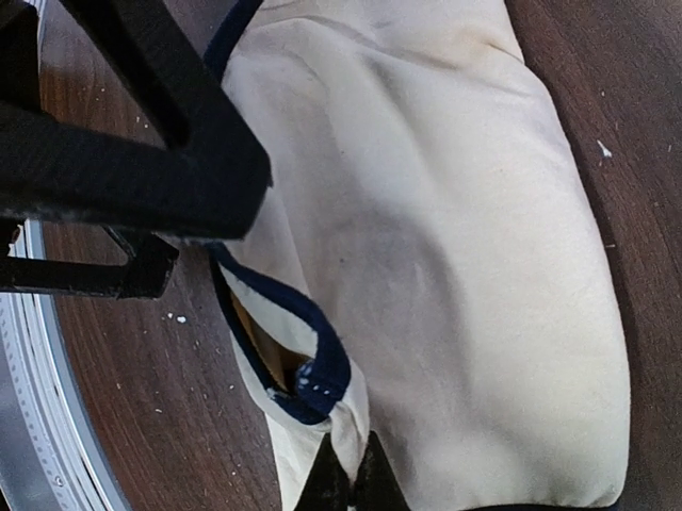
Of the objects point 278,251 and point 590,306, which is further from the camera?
point 278,251

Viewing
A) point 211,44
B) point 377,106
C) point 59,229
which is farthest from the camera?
point 59,229

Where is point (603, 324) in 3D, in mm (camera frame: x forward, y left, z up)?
(75, -66, -18)

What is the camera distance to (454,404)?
0.091 meters

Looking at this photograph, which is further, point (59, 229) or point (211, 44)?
point (59, 229)

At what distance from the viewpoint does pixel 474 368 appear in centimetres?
8.9

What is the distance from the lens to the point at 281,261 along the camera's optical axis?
0.116 meters

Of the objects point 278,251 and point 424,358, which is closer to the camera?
point 424,358

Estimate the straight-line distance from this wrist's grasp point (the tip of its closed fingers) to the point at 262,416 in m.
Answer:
0.044

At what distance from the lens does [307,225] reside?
112 mm

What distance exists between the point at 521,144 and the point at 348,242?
0.183ft

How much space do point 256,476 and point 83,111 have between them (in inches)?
9.21

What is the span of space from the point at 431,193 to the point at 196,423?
0.131 m

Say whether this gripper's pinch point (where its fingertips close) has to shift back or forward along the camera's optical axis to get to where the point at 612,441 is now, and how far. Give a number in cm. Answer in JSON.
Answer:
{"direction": "back", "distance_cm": 2.1}

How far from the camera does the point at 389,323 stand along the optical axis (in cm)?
10.1

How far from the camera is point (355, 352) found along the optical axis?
105 mm

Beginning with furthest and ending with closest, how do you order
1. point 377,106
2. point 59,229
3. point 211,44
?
point 59,229 > point 211,44 > point 377,106

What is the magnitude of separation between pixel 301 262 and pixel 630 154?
0.352 feet

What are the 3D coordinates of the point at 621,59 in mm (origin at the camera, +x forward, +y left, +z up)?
(79, -87, 61)

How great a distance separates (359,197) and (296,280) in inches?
1.30

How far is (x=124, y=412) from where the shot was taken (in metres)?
0.155

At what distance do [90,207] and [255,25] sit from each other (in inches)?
4.81

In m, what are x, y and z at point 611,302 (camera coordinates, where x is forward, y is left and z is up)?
(0.078, -0.070, -0.013)

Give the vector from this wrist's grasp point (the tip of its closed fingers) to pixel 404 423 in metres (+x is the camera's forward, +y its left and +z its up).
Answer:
(0.004, -0.015, 0.005)

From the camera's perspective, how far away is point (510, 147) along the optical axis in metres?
0.083

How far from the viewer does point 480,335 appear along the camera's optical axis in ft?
0.289

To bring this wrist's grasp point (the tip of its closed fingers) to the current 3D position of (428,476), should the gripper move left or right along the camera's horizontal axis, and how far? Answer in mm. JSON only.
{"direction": "right", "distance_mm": 23}
